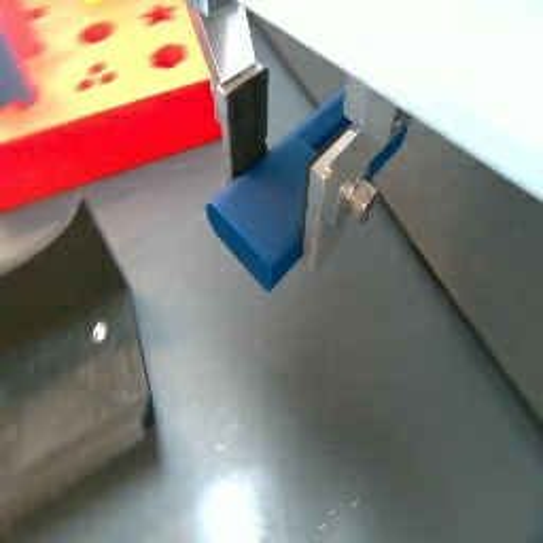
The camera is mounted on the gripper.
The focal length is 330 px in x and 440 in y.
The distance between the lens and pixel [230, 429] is 20.3cm.
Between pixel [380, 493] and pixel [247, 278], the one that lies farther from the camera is pixel [247, 278].
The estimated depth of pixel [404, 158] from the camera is 25.9cm.
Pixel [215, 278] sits 25.4cm from the camera.
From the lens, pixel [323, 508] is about 18.2cm away.
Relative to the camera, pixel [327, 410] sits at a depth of 20.5cm.
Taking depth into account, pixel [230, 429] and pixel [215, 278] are 8.7cm apart.
